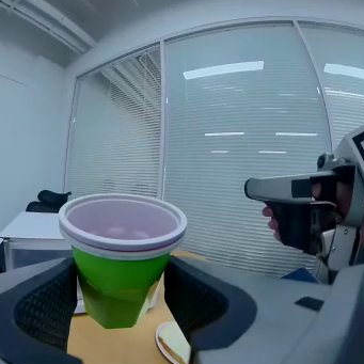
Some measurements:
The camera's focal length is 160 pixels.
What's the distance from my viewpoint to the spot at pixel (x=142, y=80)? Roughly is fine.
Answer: Around 133 centimetres.
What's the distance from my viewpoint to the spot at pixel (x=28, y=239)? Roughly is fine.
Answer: Around 24 centimetres.
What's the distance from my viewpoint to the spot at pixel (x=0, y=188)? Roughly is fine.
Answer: Around 91 centimetres.
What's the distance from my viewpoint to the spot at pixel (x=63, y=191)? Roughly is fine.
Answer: Around 154 centimetres.
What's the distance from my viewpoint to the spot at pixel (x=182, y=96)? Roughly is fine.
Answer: Around 123 centimetres.
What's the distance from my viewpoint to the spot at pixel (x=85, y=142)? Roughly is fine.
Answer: Around 148 centimetres.
